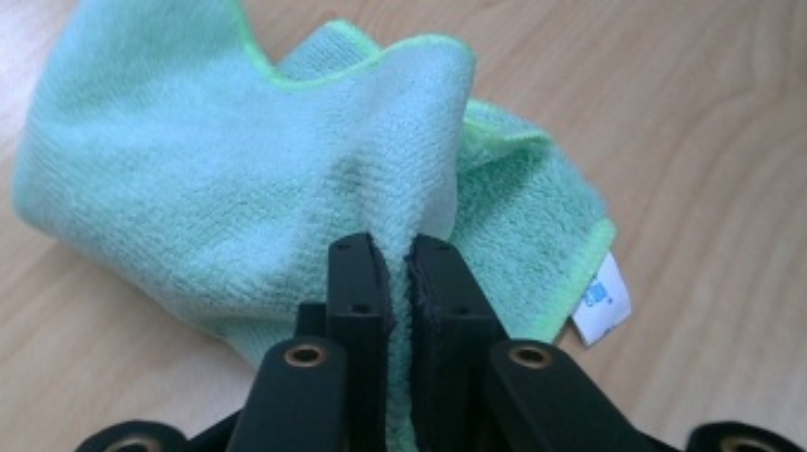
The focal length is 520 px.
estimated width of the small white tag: 1.4 centimeters
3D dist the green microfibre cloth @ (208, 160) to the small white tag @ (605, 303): 13.2 centimeters
